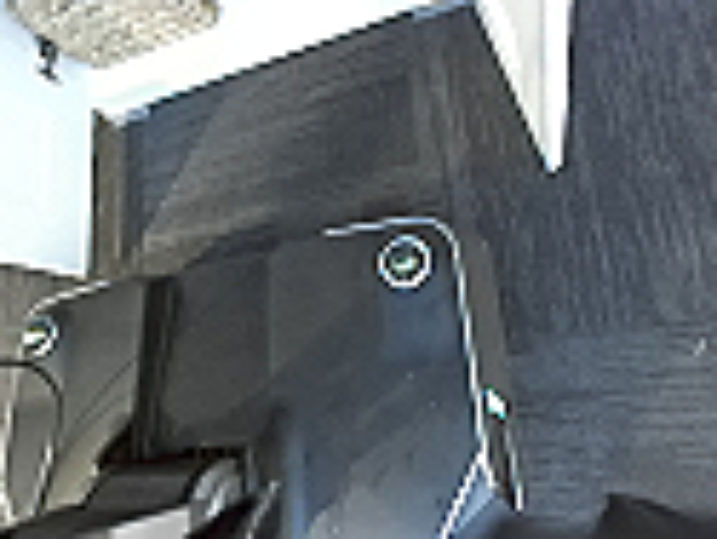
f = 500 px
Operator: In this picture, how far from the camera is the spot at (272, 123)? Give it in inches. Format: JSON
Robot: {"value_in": 38}
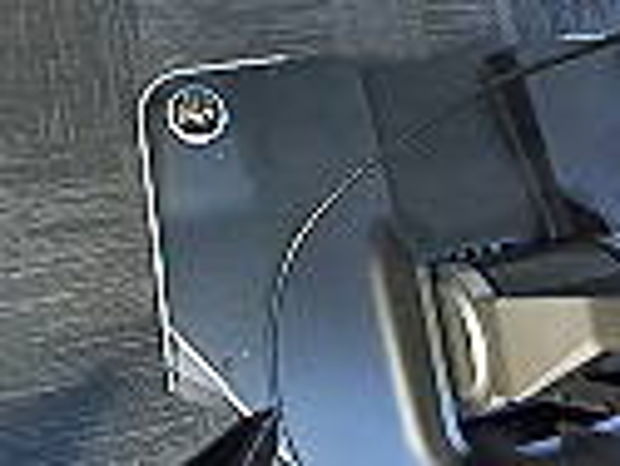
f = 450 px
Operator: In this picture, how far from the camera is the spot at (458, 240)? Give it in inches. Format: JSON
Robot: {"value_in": 18}
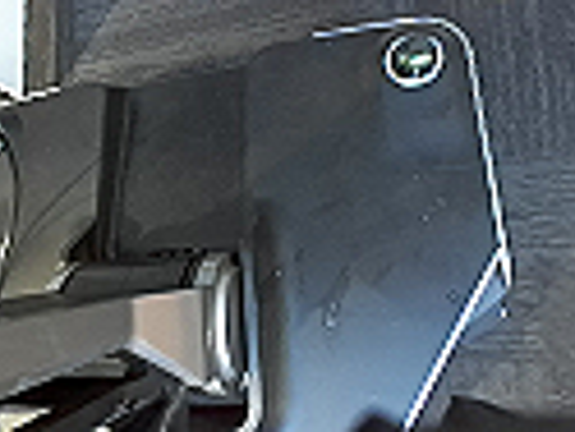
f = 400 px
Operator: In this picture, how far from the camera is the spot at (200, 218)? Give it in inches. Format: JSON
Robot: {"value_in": 18}
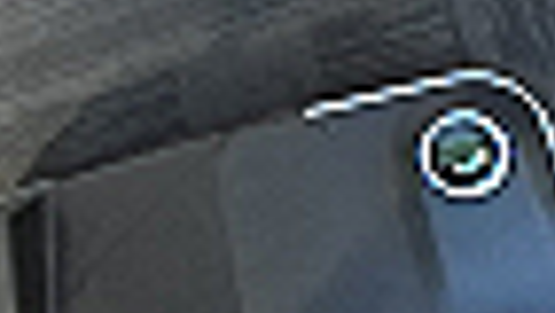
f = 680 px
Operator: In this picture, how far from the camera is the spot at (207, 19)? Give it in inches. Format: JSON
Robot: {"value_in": 31}
